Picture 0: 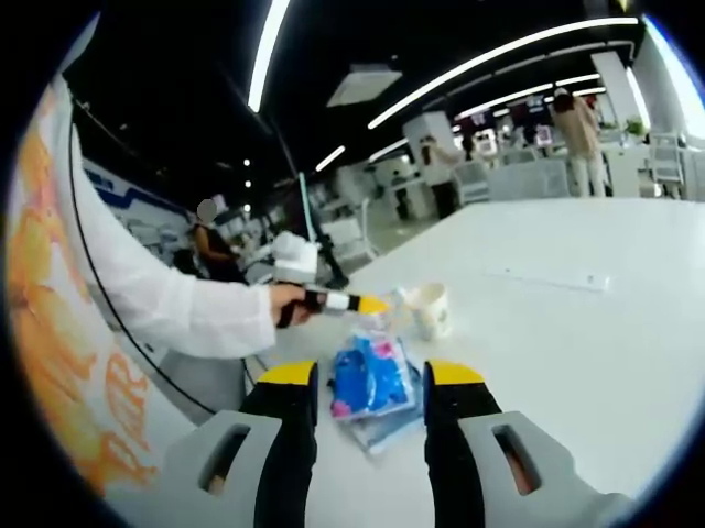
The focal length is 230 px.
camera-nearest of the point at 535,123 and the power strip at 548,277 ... the power strip at 548,277
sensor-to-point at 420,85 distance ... 334 cm
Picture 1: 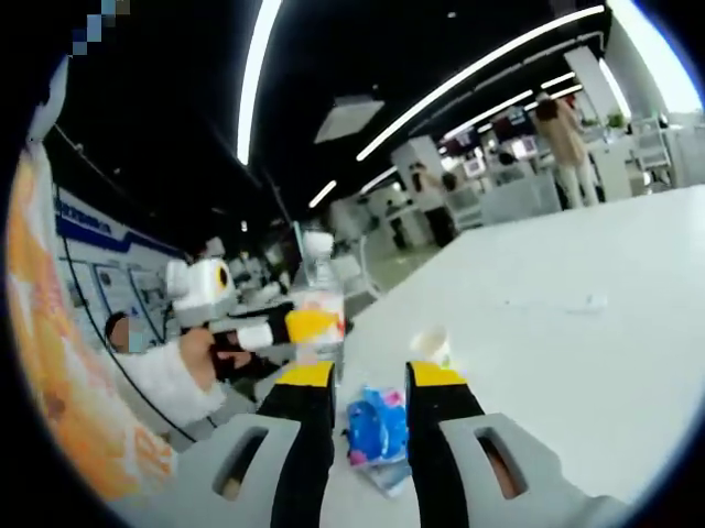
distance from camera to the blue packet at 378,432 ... 25 cm
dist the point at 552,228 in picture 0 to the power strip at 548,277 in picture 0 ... 27 cm
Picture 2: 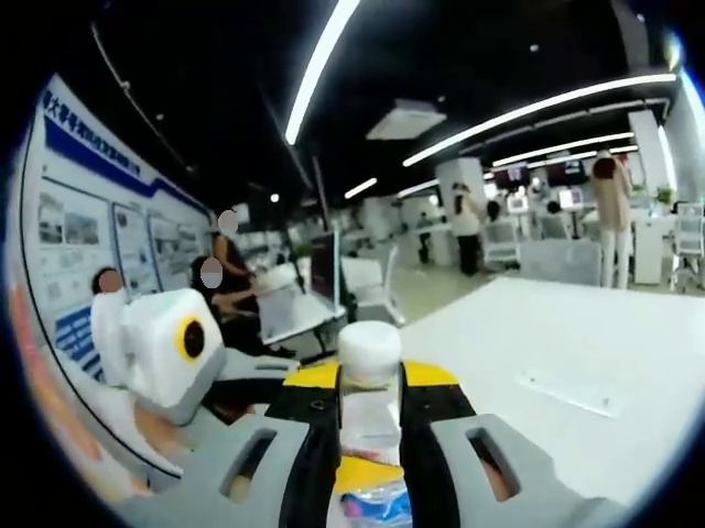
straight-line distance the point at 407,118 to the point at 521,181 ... 193 cm
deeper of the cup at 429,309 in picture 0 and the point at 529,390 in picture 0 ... the cup at 429,309 in picture 0
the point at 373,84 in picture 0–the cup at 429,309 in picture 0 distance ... 357 cm
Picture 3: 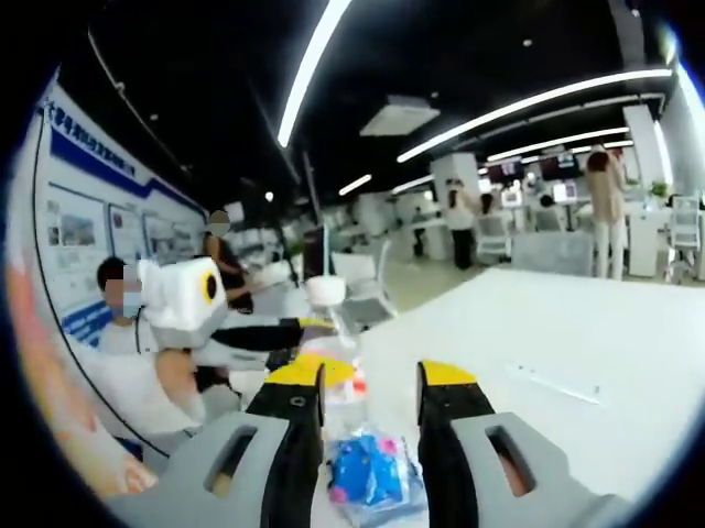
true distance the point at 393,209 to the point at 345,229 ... 113 cm
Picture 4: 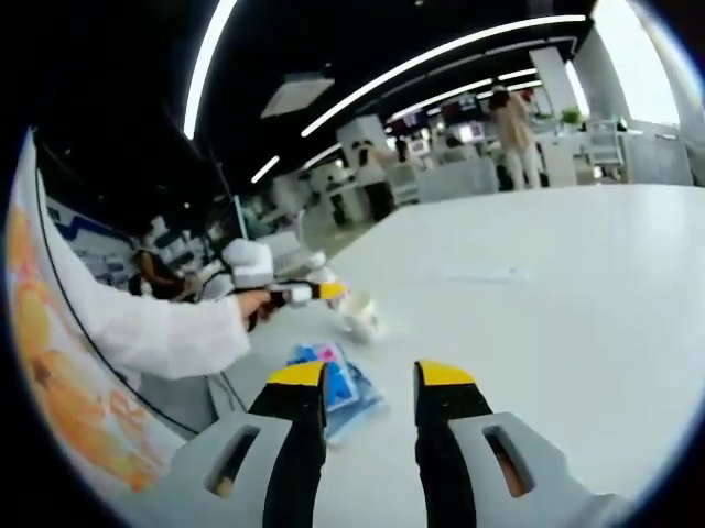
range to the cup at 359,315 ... 39 cm
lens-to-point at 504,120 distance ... 179 cm
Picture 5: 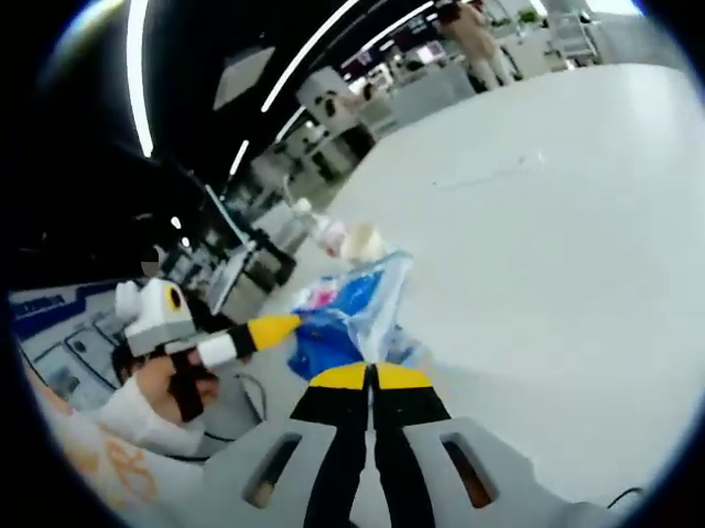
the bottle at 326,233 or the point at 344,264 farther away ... the point at 344,264
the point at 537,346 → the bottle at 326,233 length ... 33 cm
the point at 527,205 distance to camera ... 27 cm
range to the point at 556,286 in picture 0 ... 32 cm
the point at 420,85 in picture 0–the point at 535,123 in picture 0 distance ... 222 cm
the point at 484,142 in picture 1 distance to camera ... 295 cm
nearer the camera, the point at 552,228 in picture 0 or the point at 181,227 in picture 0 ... the point at 552,228 in picture 0
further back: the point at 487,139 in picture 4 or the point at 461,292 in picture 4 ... the point at 487,139 in picture 4
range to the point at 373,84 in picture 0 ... 274 cm
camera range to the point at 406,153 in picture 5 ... 72 cm
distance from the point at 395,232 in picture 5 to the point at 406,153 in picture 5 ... 40 cm
